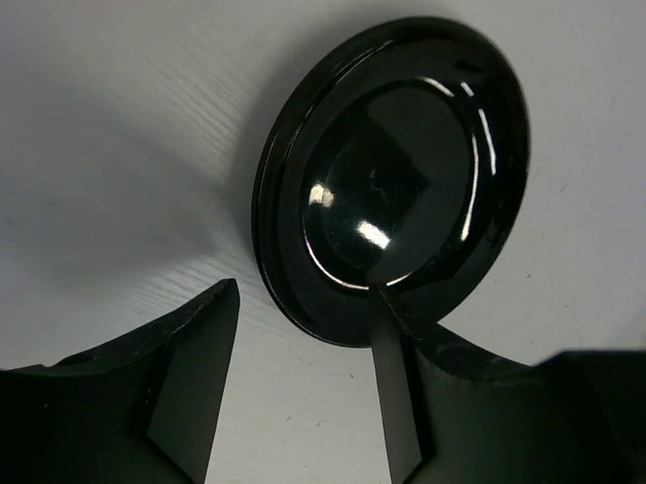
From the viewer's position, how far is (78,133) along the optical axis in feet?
0.428

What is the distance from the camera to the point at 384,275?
20.8cm

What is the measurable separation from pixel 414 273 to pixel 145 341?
0.157 m

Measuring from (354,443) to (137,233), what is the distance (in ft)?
0.649

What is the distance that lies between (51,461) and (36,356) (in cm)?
12.1

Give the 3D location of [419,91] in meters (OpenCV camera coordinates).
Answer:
(0.046, -0.068, 0.174)

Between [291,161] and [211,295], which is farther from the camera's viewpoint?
[291,161]

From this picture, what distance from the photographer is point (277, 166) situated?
0.491ft

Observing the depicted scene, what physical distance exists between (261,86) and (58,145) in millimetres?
74

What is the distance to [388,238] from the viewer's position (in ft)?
0.656

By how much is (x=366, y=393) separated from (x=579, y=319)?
220 mm

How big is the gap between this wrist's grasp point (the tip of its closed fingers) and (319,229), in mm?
39

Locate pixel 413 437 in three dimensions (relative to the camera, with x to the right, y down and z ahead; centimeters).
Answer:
(2.0, 4.0, 8.2)

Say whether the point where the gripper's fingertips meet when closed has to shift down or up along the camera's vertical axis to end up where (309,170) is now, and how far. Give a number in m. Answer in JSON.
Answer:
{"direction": "up", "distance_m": 0.048}

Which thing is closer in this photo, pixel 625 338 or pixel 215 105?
pixel 215 105

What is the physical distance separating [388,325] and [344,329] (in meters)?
0.089

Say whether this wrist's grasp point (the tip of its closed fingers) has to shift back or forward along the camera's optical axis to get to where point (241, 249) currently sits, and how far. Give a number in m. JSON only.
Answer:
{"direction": "forward", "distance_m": 0.023}

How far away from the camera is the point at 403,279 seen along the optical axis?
0.702 feet

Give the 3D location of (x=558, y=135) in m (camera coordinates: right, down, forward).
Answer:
(0.148, -0.067, 0.239)

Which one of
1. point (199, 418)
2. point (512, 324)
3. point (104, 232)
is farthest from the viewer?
point (512, 324)

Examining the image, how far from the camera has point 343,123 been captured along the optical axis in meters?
0.164

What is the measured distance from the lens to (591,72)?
0.232m

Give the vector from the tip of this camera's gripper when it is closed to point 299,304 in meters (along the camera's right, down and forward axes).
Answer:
(-0.002, 0.010, 0.030)

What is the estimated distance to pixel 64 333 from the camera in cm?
15.2

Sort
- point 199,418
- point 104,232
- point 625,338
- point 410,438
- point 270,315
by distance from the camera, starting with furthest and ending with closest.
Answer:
point 625,338
point 270,315
point 104,232
point 199,418
point 410,438

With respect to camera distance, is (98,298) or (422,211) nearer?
(98,298)

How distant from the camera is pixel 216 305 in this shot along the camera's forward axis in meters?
0.123
